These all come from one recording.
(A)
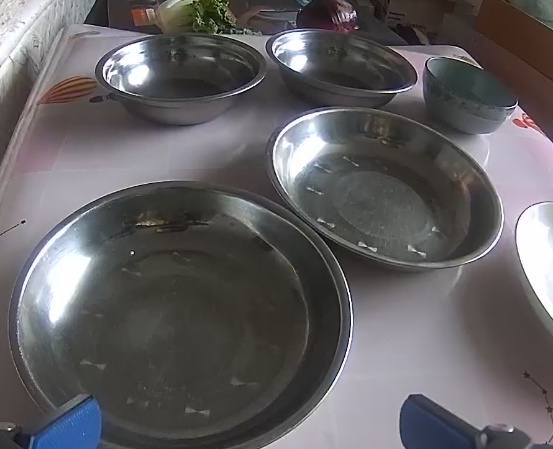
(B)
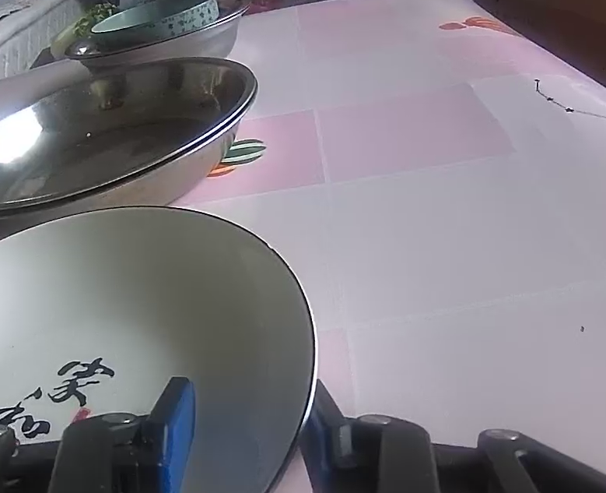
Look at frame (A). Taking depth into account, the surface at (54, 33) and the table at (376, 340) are 91.0 cm apart.
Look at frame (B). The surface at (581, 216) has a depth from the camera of 23.0 cm.
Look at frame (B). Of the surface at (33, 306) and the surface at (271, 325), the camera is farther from the surface at (33, 306).
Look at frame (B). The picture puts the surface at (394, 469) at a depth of 8.1 cm.
